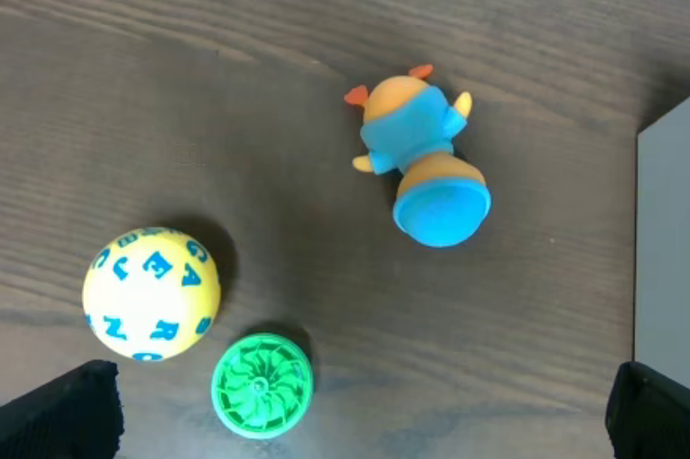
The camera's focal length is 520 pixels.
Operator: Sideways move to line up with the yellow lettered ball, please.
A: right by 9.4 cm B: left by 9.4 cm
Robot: B: left by 9.4 cm
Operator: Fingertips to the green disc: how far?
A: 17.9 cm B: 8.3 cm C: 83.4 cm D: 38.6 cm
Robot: A: 17.9 cm
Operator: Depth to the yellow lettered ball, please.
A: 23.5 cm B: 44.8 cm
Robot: A: 23.5 cm
